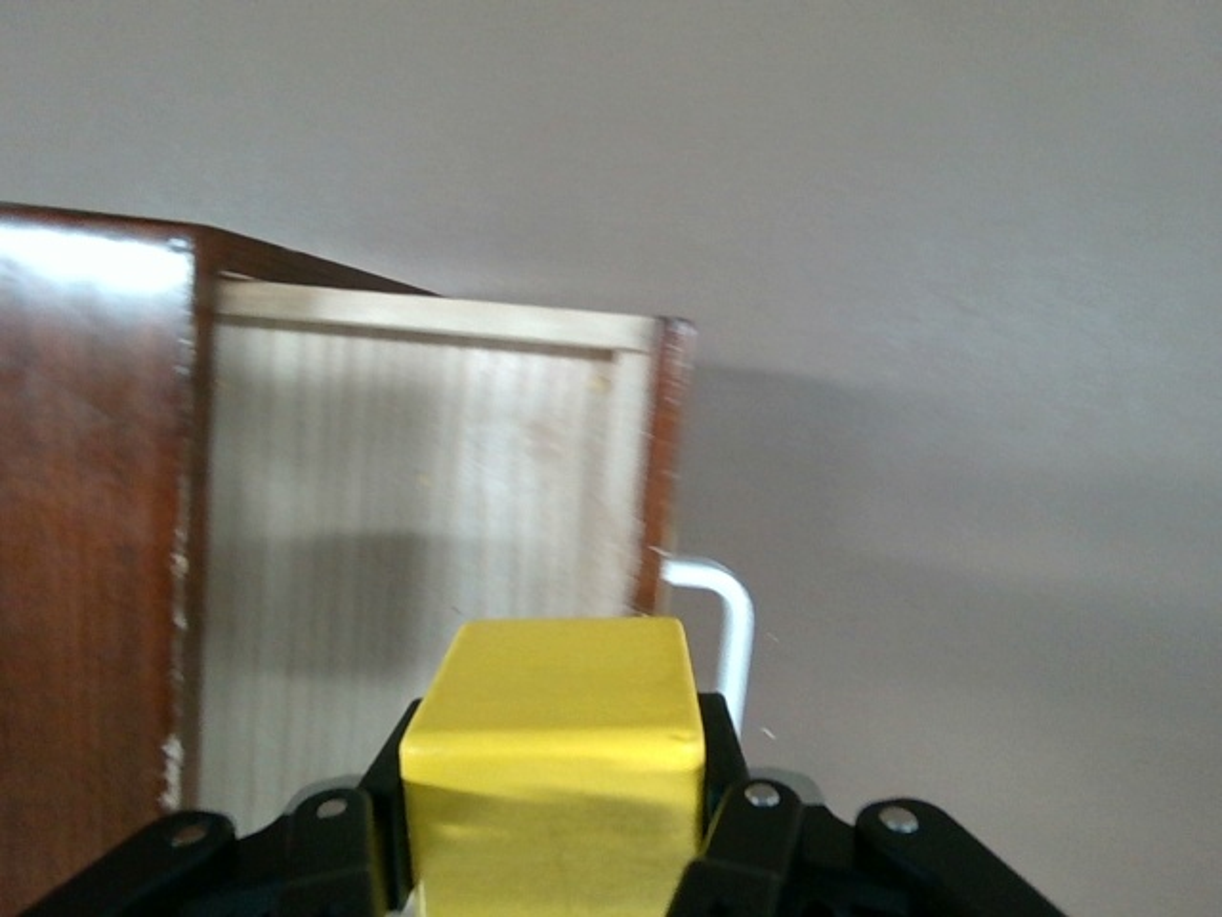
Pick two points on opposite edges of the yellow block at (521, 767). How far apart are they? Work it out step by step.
True span ≈ 5.0 cm
Endpoints: (401, 767), (703, 767)
Span in pixels = 703 - 401 = 302 px
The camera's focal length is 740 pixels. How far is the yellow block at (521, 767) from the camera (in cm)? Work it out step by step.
Depth = focal length × true span / span in pixels = 740 × 5.0 / 302 = 12.3 cm
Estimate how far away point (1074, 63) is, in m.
0.352
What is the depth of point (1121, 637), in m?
0.386
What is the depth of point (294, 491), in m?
0.263
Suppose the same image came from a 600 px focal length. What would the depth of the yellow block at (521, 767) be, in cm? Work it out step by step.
Depth = focal length × true span / span in pixels = 600 × 5.0 / 302 = 9.9 cm
